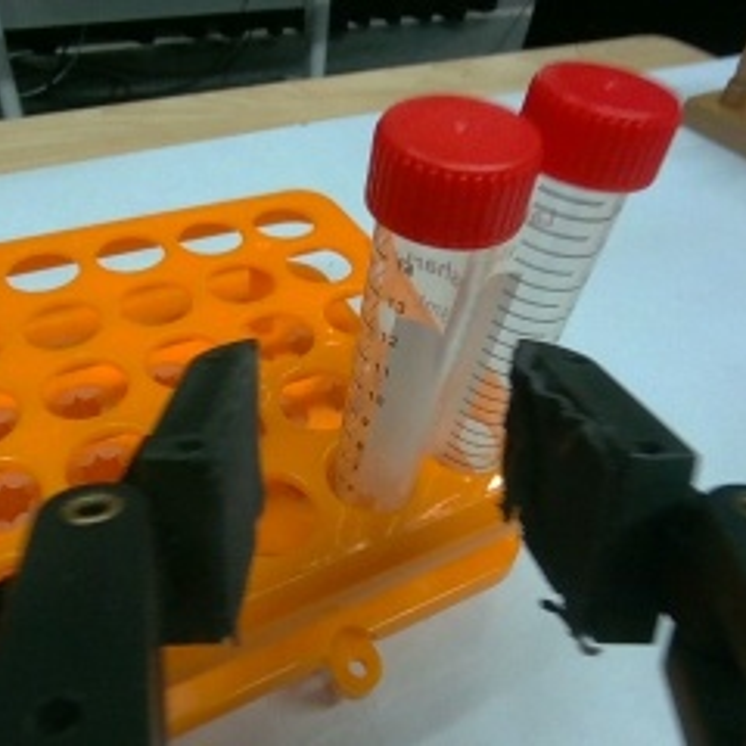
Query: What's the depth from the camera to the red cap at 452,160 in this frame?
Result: I'd say 0.077 m.
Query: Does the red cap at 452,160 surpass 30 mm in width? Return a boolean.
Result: False
